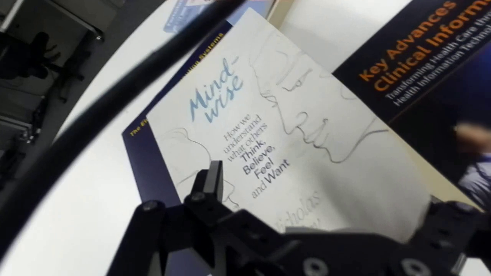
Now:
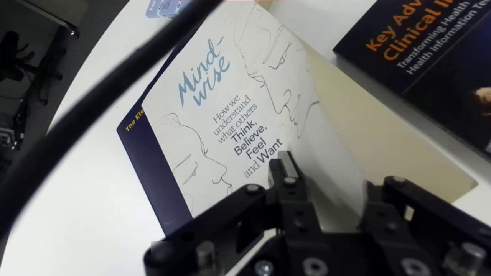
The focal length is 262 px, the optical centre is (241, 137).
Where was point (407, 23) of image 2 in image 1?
[399, 58]
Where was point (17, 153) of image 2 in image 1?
[31, 148]
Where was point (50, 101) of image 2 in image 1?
[69, 99]
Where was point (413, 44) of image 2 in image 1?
[402, 77]
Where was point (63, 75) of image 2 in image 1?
[84, 76]
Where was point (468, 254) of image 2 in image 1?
on the gripper
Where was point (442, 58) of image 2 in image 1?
[428, 94]
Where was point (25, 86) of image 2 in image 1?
[48, 83]
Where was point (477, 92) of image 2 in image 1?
[458, 128]
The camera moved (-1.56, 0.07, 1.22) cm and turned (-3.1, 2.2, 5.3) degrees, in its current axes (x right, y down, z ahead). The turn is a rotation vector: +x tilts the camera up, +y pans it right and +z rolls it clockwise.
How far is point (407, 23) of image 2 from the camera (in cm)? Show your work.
Match in image 1: (399, 58)
Lens distortion: small
Without the rotation = (399, 58) rotated by (3.1, -2.2, -5.3) degrees = (380, 30)
Shift in x = 380 − 407 = -27 px
Pixels from centre = 380 − 241 = 139 px
Depth = (focal length × move right − pixels from centre × move ahead) / shift = (262 × (-1.56) − 139 × 1.22) / (-27) = (-408.72 − 169.58) / (-27) = -578.3 / (-27) = 21.4 cm
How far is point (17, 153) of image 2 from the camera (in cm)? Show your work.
Match in image 1: (31, 148)
Lens distortion: small
Without the rotation = (31, 148) rotated by (3.1, -2.2, -5.3) degrees = (16, 154)
Shift in x = 16 − 17 = -1 px, too small to triangulate
Depth by eye ≈ 297.8 cm
